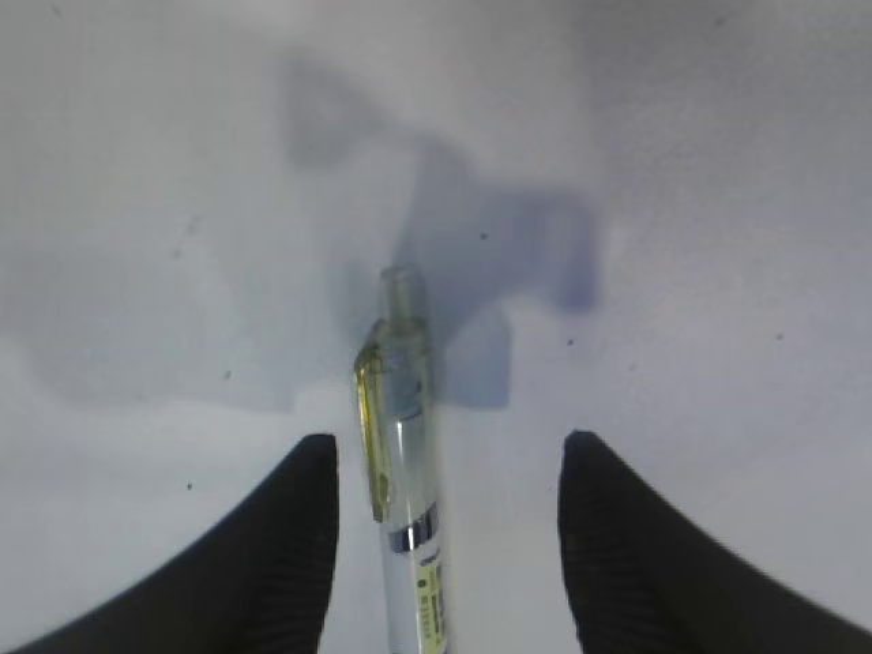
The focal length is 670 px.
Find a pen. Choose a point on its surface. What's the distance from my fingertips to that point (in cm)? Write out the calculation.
Where the fingertips would meet: pixel (449, 481), depth ≈ 12.0 cm
Pen: pixel (405, 465), depth ≈ 13.9 cm
Ahead = object depth − fingertip depth = 13.9 − 12.0 = 1.9 cm
Right of the fingertips ≈ -0.9 cm
Down from the fingertips ≈ 0.2 cm
Straight-line distance = √(ahead² + right² + down²) = √(1.9² + (-0.9)² + 0.2²) = 2.1 cm
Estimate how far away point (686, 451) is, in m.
0.149
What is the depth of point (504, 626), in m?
0.165
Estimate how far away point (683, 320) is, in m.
0.139
